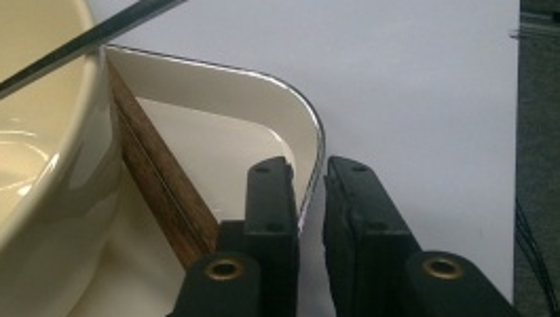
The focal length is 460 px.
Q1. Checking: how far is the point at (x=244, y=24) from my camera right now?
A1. Close to 0.199 m.

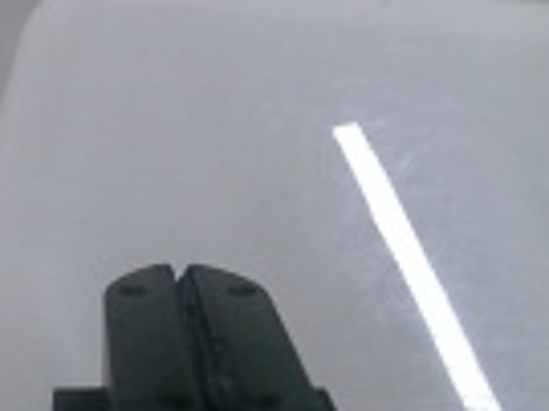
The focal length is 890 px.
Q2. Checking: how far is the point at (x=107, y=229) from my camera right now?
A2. Close to 0.155 m.

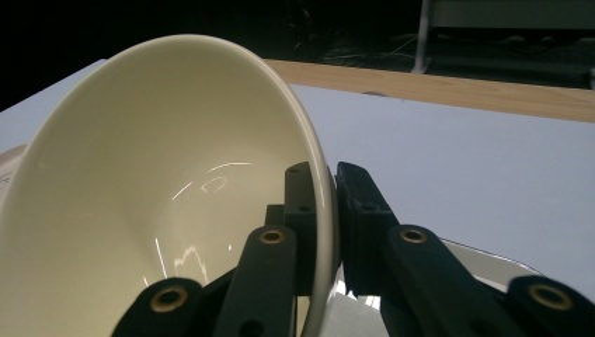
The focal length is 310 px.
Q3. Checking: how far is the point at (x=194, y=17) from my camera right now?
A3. Close to 1.335 m.

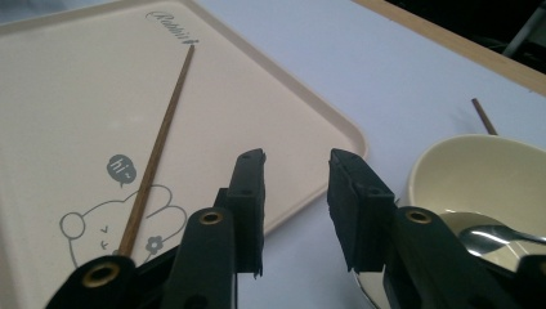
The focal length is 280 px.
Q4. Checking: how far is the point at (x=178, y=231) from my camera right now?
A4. Close to 0.192 m.

